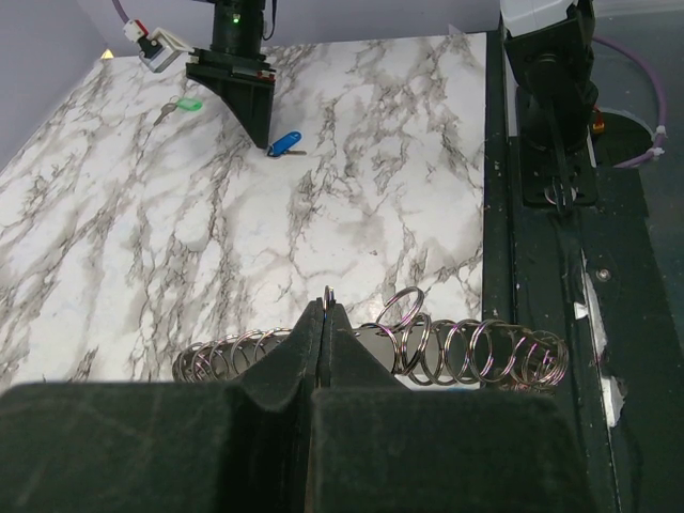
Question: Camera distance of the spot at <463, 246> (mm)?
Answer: 423

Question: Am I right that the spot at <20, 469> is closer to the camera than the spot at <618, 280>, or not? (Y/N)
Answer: Y.

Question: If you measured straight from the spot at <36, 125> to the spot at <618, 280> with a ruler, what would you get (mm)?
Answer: 872

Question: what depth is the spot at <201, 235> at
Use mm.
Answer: 490

